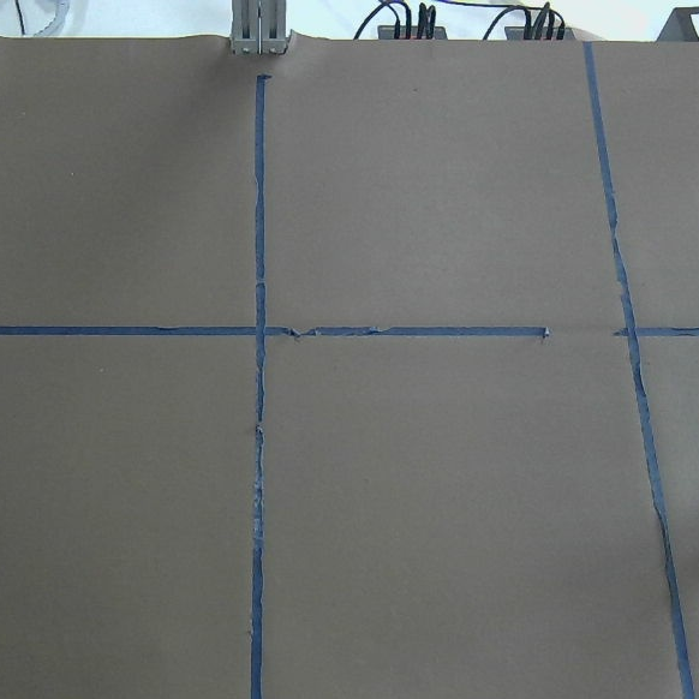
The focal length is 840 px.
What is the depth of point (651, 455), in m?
0.851
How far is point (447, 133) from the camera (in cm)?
98.8
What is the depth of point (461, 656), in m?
0.784
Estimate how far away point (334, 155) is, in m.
0.980
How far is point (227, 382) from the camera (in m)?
0.878
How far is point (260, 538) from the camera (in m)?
0.819
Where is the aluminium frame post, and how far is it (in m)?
(257, 27), 0.992 m
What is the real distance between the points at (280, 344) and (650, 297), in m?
0.406
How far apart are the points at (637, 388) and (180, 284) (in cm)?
49.7
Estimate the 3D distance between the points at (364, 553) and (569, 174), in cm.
51.2
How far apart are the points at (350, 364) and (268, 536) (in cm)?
20.5
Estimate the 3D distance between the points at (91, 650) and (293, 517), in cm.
22.8
